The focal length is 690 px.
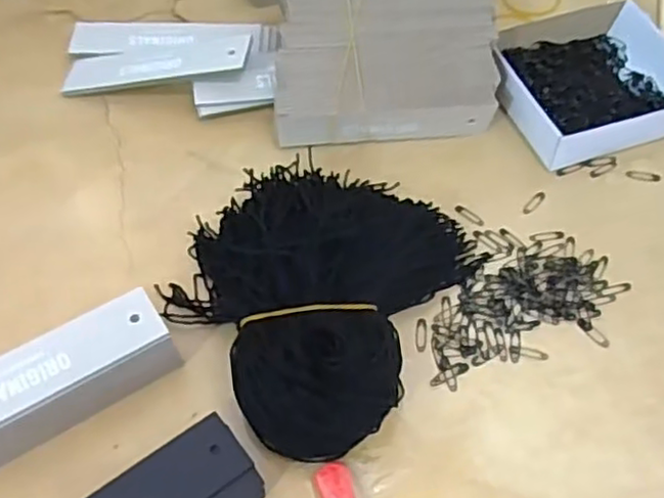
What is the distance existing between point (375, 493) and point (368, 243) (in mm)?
120

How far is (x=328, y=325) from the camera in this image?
0.307m

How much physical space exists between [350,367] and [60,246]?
194mm

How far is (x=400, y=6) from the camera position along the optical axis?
1.394 feet

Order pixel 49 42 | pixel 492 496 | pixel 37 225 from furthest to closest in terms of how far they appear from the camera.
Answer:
pixel 49 42, pixel 37 225, pixel 492 496

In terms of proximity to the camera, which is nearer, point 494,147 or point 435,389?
point 435,389

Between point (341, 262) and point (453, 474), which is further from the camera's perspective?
point (341, 262)

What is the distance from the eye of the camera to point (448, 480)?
30.0cm

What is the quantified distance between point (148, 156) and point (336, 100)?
0.119 meters

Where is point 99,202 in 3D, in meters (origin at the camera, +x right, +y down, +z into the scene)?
(-0.135, -0.026, 0.406)

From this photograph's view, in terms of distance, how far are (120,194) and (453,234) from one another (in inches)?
7.68

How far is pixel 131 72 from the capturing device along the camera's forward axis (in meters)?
0.448

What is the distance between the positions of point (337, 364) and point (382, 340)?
0.104ft

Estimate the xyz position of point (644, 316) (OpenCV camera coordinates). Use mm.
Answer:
(160, 35, 350)

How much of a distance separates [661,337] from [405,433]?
0.462ft

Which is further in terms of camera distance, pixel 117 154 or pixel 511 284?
pixel 117 154

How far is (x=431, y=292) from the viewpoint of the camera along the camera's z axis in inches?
14.21

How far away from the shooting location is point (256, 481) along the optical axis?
0.947 ft

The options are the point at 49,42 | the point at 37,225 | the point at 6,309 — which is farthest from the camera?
the point at 49,42

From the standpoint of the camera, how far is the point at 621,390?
12.87 inches

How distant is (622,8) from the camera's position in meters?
0.471

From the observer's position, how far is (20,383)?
299 mm

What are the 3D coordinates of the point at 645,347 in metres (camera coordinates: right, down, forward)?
(0.157, 0.049, 0.339)
